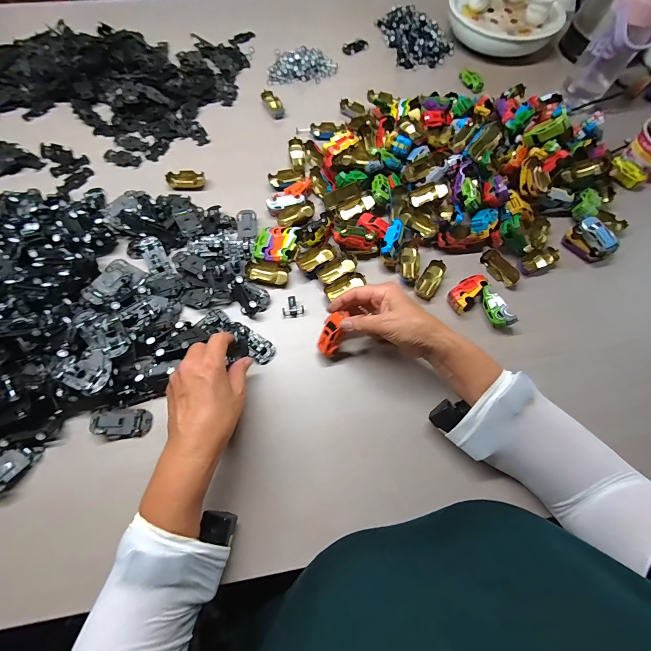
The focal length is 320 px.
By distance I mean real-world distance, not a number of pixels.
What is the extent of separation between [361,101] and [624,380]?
762 millimetres

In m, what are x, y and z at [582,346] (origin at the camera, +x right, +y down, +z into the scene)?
(0.502, 0.041, 0.615)

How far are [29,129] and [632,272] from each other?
1095mm

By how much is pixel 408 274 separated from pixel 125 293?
41.4 cm

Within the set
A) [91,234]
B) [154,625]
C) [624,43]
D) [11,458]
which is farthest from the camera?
[624,43]

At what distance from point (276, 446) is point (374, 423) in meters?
0.133

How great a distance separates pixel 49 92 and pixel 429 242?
0.778 metres

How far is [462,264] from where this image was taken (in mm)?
503

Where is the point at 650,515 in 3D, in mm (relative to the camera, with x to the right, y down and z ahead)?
(275, 161, 267)

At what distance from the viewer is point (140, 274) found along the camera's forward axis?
47.0 centimetres

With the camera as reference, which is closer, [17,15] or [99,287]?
[99,287]

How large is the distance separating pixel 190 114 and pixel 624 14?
775mm

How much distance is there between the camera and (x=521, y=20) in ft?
2.318

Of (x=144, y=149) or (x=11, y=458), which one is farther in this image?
(x=144, y=149)

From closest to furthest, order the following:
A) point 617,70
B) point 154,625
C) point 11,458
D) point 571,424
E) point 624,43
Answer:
1. point 154,625
2. point 571,424
3. point 11,458
4. point 624,43
5. point 617,70

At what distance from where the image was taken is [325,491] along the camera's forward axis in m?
0.393

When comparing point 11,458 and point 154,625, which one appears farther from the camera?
point 11,458

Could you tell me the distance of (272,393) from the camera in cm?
42.4

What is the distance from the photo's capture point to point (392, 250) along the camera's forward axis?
479 millimetres

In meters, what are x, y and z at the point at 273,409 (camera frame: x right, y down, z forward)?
(-0.069, 0.112, 0.420)

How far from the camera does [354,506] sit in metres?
0.388

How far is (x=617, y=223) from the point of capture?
518 millimetres

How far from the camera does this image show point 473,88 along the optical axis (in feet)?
2.218
